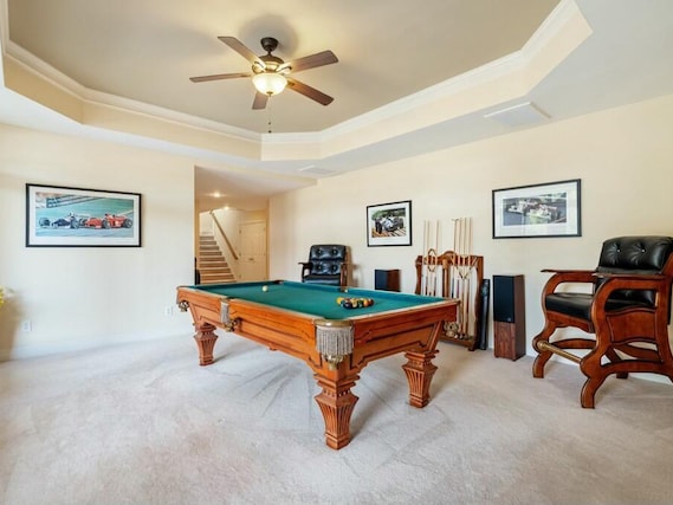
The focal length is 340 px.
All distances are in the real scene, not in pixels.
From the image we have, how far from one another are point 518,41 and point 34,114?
162 inches

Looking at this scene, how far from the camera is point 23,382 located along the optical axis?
8.63 ft

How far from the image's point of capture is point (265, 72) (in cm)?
242

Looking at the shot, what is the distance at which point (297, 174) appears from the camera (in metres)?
5.57

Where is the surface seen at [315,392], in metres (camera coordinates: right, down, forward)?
(-0.16, 1.04, 2.52)

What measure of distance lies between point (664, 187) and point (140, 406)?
172 inches

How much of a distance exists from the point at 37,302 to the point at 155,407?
7.37 ft

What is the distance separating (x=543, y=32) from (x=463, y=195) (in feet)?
6.29

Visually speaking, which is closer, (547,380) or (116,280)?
(547,380)

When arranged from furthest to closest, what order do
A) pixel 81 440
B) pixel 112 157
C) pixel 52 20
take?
pixel 112 157 > pixel 52 20 > pixel 81 440

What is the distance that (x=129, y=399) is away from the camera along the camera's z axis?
2.36 meters

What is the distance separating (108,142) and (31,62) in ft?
3.93

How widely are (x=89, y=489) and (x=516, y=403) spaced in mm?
2530

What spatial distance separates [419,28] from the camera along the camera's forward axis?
2413mm

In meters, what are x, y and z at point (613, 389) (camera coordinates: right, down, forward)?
(2.11, 1.05, 2.69)

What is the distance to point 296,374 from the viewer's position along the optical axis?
2.87 metres

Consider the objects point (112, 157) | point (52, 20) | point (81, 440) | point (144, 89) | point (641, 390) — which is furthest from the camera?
point (112, 157)

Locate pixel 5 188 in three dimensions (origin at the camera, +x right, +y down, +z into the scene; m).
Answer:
(-3.27, -0.63, 3.20)

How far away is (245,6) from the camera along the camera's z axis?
2.15m

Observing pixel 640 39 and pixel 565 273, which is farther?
pixel 565 273

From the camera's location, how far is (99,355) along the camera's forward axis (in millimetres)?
3375

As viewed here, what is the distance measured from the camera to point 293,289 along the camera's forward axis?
330 cm
